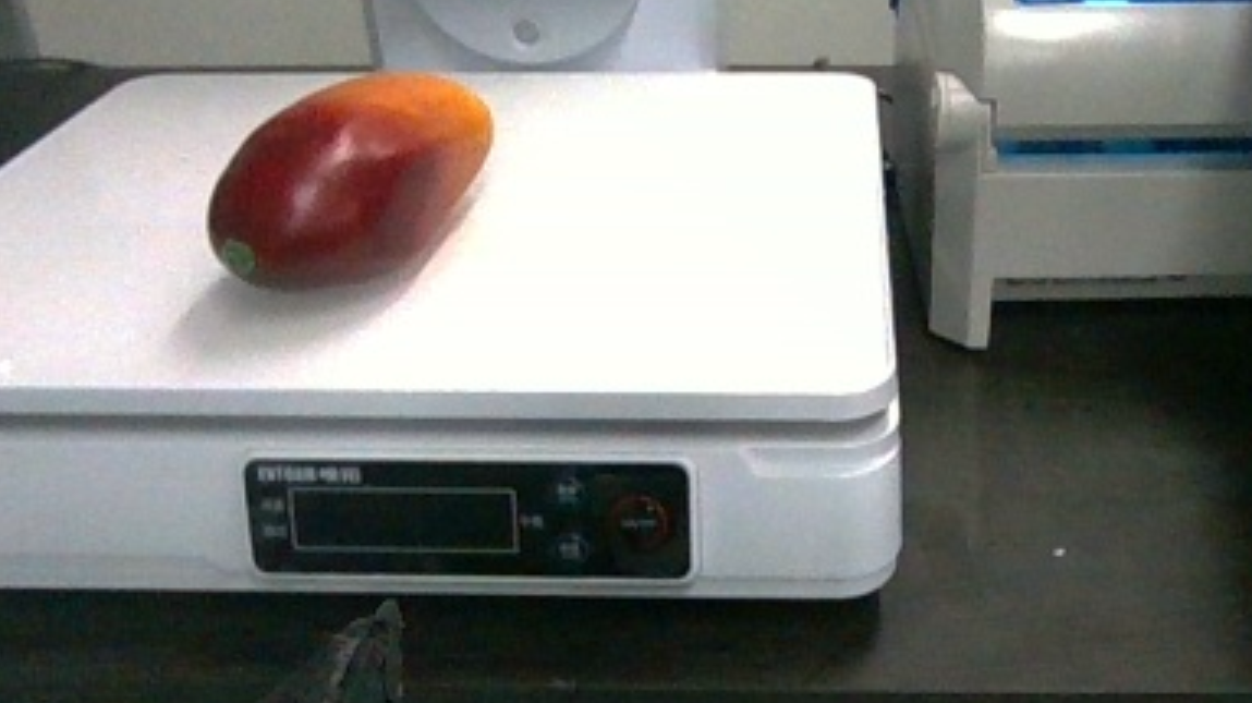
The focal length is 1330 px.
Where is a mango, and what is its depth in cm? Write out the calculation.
Pixel: (344, 188)
Edges: (333, 87), (371, 280)
Size in pixels = √((371 − 333)² + (280 − 87)²) = 197 px
True size ≈ 6.3 cm
Depth = focal length × true size / size in pixels = 1330 × 6.3 / 197 = 42.5 cm
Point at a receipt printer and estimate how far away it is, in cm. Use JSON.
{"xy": [1129, 57], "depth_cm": 50.1}
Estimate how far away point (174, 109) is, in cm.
57.9
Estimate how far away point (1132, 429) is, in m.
0.51
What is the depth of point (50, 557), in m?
0.40
